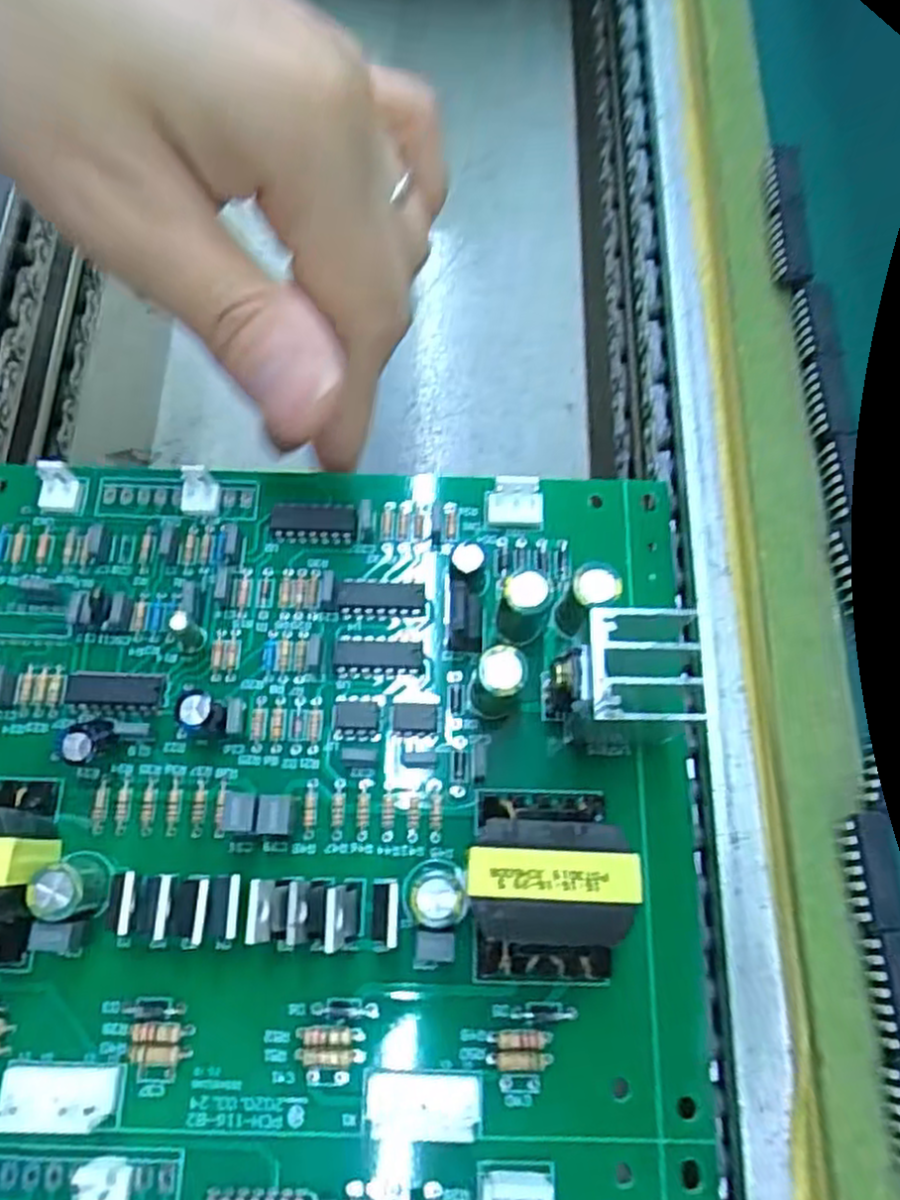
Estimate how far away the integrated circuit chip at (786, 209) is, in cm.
18.3
